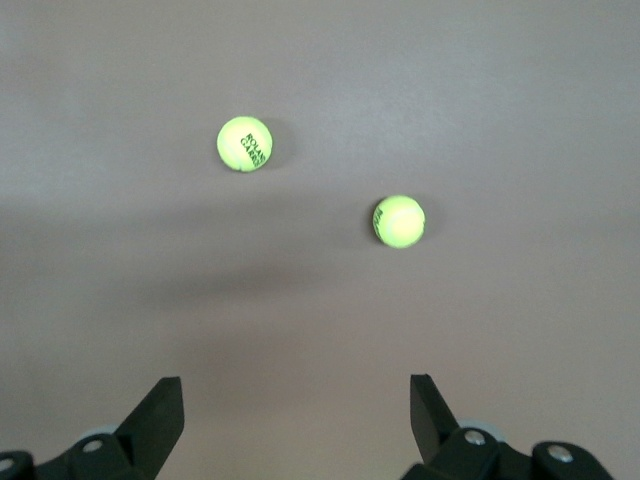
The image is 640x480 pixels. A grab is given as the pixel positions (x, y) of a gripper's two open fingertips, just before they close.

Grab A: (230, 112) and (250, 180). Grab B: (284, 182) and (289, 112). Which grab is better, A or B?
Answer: A

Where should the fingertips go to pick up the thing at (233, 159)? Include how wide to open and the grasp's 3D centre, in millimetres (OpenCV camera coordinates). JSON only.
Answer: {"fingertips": [[244, 178], [248, 108]], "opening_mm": 89, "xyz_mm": [-99, -126, 501]}

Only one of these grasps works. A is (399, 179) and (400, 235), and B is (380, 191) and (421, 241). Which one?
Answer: B

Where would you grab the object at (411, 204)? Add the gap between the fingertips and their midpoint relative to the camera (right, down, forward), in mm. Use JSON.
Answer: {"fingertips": [[374, 243], [420, 196]], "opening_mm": 87, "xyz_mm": [99, -29, 515]}

